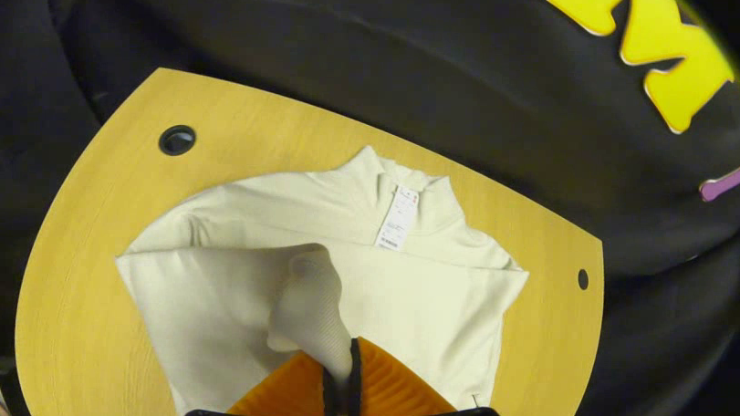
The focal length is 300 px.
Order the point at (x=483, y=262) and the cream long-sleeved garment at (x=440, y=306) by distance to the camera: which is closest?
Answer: cream long-sleeved garment at (x=440, y=306)
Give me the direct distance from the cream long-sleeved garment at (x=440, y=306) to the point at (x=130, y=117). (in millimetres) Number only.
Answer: 541
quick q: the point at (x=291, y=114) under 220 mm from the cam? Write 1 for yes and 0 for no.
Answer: 0
